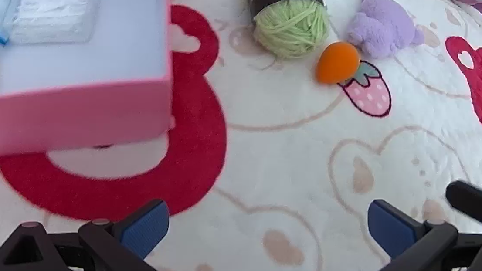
object width the orange sponge:
39 mm.
3D distance between the bed cover at pixel [271, 165] and the green yarn at pixel [290, 28]:
122 mm.
3D dist the pink box at pixel [104, 90] to the orange sponge at pixel [339, 61]:
229 mm.
the pink box vs the orange sponge closest:
The pink box.
